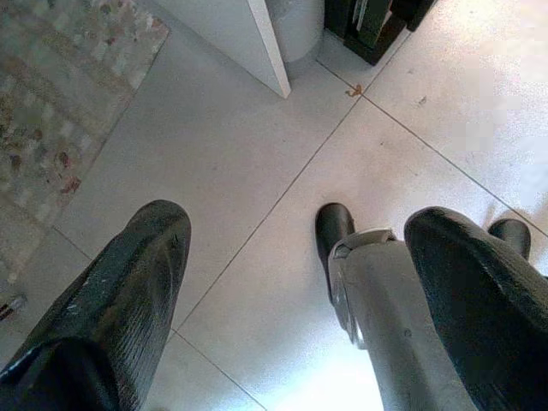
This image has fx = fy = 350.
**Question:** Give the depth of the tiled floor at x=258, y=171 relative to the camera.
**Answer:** Looking through the camera, the tiled floor at x=258, y=171 is about 0.641 m away.

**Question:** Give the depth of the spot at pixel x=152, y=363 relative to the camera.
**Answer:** Looking through the camera, the spot at pixel x=152, y=363 is about 0.076 m away.

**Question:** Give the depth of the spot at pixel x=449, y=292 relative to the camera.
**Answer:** Looking through the camera, the spot at pixel x=449, y=292 is about 0.081 m away.

